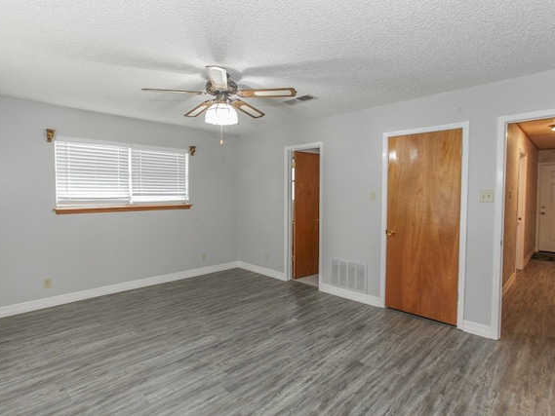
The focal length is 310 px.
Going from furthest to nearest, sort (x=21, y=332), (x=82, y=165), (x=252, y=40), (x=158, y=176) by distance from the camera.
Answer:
(x=158, y=176) → (x=82, y=165) → (x=21, y=332) → (x=252, y=40)

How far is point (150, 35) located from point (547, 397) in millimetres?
3760

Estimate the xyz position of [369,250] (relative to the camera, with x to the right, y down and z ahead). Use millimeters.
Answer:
(1185, 558, 4132)

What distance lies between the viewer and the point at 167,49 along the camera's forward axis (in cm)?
231

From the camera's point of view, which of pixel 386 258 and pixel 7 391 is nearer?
pixel 7 391

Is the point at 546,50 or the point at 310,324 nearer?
the point at 546,50

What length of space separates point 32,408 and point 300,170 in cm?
423

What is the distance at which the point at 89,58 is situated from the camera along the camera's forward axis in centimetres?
247

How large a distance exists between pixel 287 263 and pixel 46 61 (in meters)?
3.95

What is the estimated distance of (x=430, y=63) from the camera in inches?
104

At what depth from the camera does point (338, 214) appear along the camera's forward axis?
4437 mm

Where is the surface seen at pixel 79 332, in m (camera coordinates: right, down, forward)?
(-2.05, 1.29, 3.19)

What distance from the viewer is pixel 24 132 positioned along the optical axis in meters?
3.66

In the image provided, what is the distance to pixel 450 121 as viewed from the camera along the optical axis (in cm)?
341

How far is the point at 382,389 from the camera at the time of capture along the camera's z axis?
7.82ft

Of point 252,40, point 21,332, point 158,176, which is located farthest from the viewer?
point 158,176

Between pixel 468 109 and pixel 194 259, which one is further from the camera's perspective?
pixel 194 259

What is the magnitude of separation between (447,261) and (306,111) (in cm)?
246

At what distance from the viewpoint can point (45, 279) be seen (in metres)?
3.85

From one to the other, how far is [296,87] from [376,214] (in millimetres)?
1887

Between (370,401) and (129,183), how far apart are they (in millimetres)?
4069

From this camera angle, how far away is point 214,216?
18.4 feet

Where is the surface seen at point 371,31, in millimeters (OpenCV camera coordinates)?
(615, -1165, 2100)
